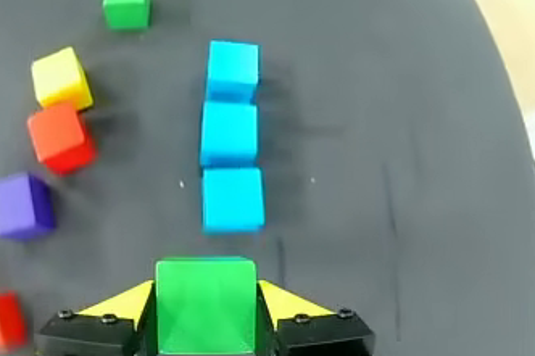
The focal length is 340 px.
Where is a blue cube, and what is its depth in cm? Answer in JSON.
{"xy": [231, 60], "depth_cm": 20.1}
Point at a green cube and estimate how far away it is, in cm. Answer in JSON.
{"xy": [205, 298], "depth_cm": 9.6}
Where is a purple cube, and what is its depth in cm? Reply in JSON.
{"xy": [20, 198], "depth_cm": 16.3}
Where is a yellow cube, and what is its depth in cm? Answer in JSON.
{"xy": [58, 78], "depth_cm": 18.8}
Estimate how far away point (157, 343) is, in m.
0.089
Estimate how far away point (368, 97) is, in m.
0.238
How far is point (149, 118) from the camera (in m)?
0.217
